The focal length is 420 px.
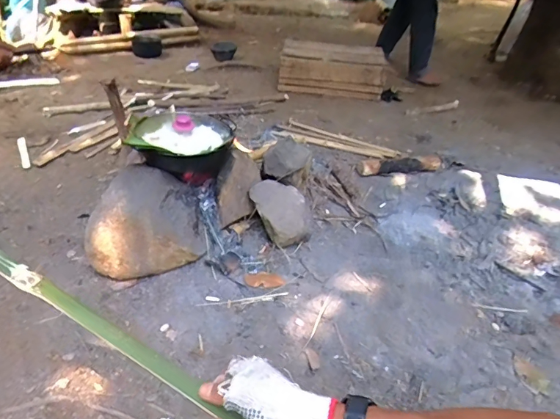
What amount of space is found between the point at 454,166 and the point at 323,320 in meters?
1.095

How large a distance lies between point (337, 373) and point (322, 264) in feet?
1.131

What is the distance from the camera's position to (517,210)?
1517 mm

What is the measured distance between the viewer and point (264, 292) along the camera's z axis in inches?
42.02

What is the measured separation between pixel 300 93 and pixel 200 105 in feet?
2.115

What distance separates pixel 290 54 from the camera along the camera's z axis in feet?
8.281

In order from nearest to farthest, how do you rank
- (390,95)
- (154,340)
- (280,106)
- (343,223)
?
1. (154,340)
2. (343,223)
3. (280,106)
4. (390,95)

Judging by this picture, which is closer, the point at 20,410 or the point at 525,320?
the point at 20,410

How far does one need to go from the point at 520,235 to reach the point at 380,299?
0.602m

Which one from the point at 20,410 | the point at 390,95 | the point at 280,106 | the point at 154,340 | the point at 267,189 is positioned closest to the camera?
the point at 20,410

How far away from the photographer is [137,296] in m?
1.020

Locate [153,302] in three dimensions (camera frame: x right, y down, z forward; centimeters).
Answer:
(-30.6, 22.6, 101.6)

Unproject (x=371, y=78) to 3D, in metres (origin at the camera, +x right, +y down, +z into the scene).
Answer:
(0.557, -0.800, 2.564)

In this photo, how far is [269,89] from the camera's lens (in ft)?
8.202

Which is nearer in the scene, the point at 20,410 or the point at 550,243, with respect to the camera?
the point at 20,410

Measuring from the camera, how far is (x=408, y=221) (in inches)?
53.90

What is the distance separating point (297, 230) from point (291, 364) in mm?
399

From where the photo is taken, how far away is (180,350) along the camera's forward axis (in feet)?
2.915

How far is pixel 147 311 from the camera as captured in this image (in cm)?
99.3

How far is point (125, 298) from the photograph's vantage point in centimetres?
101.4

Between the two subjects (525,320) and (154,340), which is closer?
(154,340)

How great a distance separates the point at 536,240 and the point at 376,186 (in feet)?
1.811

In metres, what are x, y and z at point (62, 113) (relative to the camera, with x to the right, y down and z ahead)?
(-1.040, -0.459, 1.996)
